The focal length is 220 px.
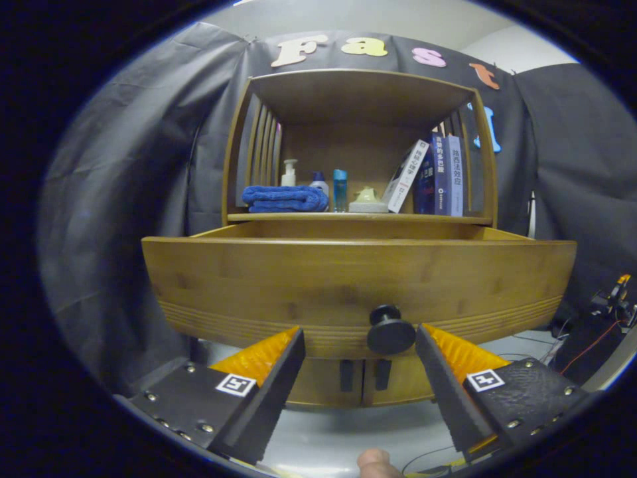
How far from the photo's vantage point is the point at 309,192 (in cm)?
44.2

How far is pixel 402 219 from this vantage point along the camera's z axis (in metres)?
0.367

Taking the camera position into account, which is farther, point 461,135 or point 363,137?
point 363,137

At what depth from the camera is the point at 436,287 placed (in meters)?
0.139

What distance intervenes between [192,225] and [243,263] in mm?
747

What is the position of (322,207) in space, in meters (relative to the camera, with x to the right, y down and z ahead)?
(0.008, -0.075, 0.450)

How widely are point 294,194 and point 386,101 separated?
0.405 m

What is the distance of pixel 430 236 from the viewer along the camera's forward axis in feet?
1.237

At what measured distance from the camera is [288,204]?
0.438 metres

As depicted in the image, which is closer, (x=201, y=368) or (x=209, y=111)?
(x=201, y=368)

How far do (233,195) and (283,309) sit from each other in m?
0.348

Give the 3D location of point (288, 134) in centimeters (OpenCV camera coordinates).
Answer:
(-12.5, -43.5, 70.8)

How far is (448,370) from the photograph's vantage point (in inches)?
2.74

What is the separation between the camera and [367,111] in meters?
0.548

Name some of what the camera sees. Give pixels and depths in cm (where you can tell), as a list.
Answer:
- countertop (355, 217): 37.5 cm
- folded towel (284, 198): 43.7 cm
- drawer (355, 278): 14.5 cm
- knob (390, 329)

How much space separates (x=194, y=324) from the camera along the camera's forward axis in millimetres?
177

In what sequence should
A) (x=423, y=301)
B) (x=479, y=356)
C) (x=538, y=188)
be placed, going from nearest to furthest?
(x=479, y=356) < (x=423, y=301) < (x=538, y=188)

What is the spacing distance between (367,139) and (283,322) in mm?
732
